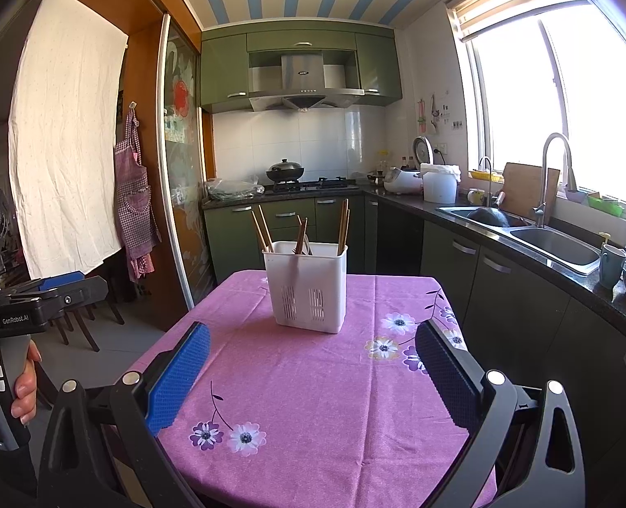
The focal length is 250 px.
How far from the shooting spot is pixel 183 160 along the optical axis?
1.497 meters

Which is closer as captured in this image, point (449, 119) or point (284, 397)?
point (284, 397)

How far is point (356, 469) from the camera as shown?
205 millimetres

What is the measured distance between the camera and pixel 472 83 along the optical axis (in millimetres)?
1172

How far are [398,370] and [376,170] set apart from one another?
235.5 cm

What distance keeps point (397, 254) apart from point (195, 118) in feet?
5.990

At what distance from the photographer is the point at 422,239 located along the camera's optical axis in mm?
1154

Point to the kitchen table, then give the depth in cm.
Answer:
[298, 422], 27.7 cm

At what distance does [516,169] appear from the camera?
0.978 m

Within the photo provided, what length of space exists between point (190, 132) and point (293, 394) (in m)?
1.914

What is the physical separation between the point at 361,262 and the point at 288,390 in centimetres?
188.1

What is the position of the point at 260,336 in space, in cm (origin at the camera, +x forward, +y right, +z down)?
(46.0, -10.0, 15.7)

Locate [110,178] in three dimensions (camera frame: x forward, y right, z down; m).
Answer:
(1.036, -1.136, -0.431)

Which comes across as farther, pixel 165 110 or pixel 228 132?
pixel 228 132

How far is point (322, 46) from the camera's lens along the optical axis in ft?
5.289

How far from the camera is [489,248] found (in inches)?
27.03

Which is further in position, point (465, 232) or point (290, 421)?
point (465, 232)

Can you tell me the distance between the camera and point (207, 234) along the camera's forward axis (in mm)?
1888
